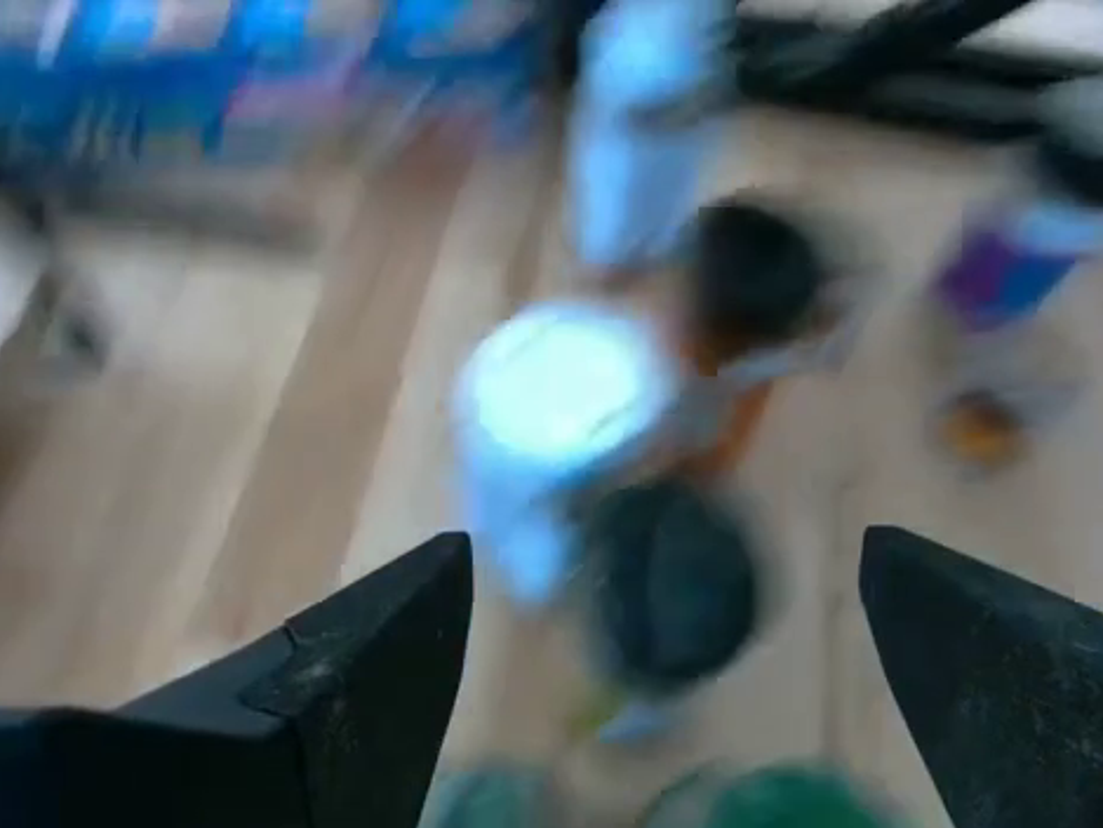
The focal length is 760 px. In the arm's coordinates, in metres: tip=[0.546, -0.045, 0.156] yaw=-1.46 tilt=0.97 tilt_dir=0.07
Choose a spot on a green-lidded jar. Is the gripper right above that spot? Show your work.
Green-lidded jar: pixel (777, 808)
Spot straight below the gripper: (593, 783)
Gap right in the image ≈ 0.027 m
Gap up in the image ≈ -0.024 m
Image right, in the arm's axes = (cos(yaw), sin(yaw)) = (cos(-1.46), sin(-1.46)) = (0.111, -0.994)
Image up, in the arm's axes = (-sin(yaw), cos(yaw)) = (0.994, 0.111)
Move = gap right × image right + gap up × image up = 0.027 × (0.111, -0.994) + (-0.024) × (0.994, 0.111) = (-0.021, -0.030) m
Goal = tip + move = (0.546, -0.045) + (-0.021, -0.030) = (0.525, -0.075) m
Length of the move = √((-0.021)² + (-0.030)²) = 0.037 m
Lined up (within 0.02 m)? 0.037 ≥ 0.02, so no
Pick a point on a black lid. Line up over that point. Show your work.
Black lid: pixel (1094, 139)
Spot straight below the gripper: (593, 783)
Gap right in the image ≈ 0.165 m
Gap up in the image ≈ 0.184 m
Image right, in the arm's axes = (cos(yaw), sin(yaw)) = (cos(-1.46), sin(-1.46)) = (0.111, -0.994)
Image up, in the arm's axes = (-sin(yaw), cos(yaw)) = (0.994, 0.111)
Move = gap right × image right + gap up × image up = 0.165 × (0.111, -0.994) + 0.184 × (0.994, 0.111) = (0.201, -0.144) m
Goal = tip + move = (0.546, -0.045) + (0.201, -0.144) = (0.747, -0.189) m
Length of the move = √(0.201² + (-0.144)²) = 0.247 m
Already lined up (within 0.02 m)? 0.247 ≥ 0.02, so no
